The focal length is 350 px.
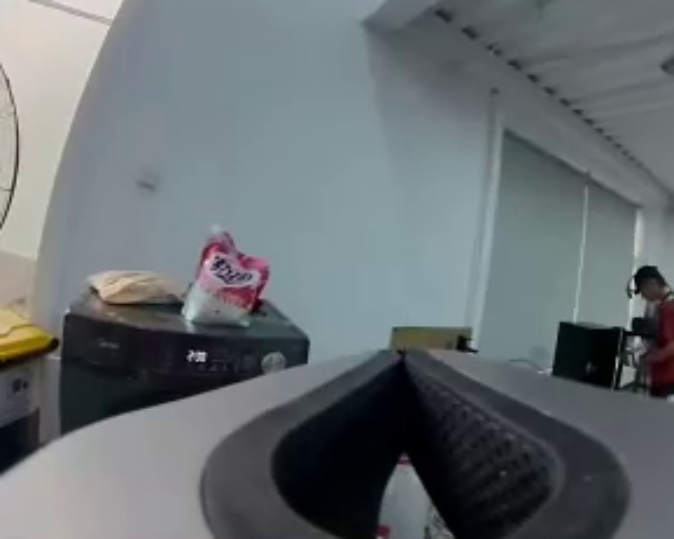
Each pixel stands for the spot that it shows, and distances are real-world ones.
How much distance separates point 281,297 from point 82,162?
1048 mm

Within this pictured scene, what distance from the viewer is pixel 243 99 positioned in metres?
1.508

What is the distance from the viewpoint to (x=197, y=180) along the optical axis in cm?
149.4

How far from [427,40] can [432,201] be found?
1022 millimetres

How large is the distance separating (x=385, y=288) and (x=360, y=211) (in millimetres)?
462

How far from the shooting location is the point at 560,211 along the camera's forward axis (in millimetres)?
2961

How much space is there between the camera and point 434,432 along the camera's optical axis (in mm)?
101

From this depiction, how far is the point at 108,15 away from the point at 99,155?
87.9 centimetres

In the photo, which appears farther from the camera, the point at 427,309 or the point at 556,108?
the point at 556,108

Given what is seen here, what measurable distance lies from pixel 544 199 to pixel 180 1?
3.135 metres

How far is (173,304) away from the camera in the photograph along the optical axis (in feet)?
3.397

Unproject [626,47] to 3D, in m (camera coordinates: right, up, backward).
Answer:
(1.860, 1.370, -1.494)

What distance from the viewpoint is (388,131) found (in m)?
1.854

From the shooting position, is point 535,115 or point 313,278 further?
point 535,115

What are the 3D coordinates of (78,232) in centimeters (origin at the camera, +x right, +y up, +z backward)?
(-106.2, 10.5, -132.5)

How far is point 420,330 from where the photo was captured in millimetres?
2107

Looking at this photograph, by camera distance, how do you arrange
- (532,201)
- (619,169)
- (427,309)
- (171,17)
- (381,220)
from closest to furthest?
1. (171,17)
2. (381,220)
3. (427,309)
4. (532,201)
5. (619,169)

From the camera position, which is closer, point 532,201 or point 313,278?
point 313,278

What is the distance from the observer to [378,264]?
1949 mm

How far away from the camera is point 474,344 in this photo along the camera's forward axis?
2302 millimetres

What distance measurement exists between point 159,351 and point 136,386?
0.335ft

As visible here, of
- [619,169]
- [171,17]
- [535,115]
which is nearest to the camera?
[171,17]

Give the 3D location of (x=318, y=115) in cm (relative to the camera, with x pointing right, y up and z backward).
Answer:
(-11.2, 76.8, -166.9)
